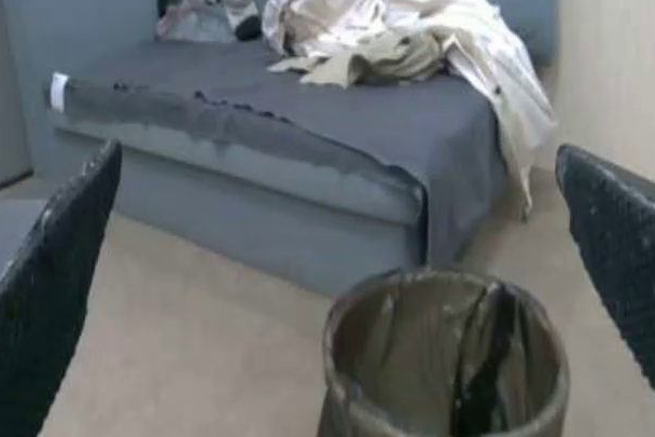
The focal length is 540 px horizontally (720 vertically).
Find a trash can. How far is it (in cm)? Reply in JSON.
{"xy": [446, 360], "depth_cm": 69.0}
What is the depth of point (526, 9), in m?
1.361
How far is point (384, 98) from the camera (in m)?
1.174
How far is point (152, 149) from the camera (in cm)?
137.2
